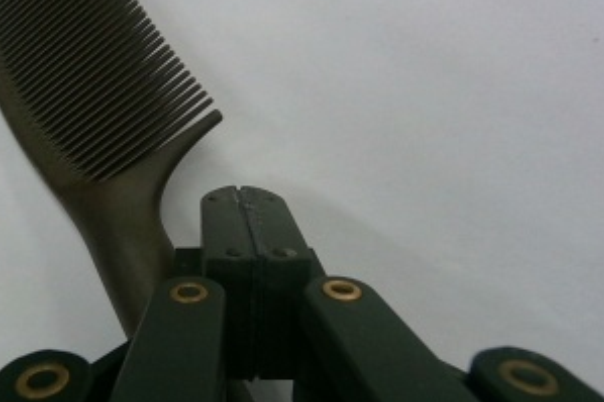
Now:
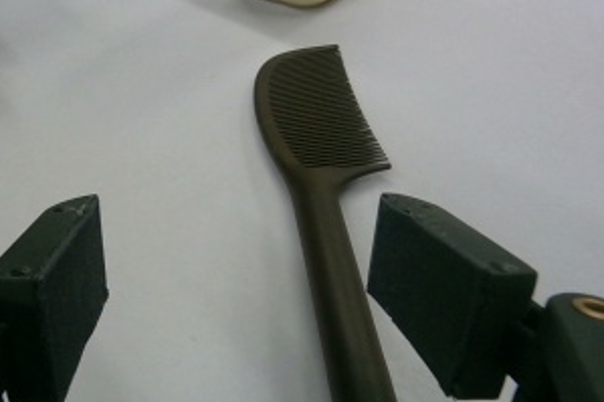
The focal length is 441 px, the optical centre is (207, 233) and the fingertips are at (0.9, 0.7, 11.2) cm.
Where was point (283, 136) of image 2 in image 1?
[49, 136]
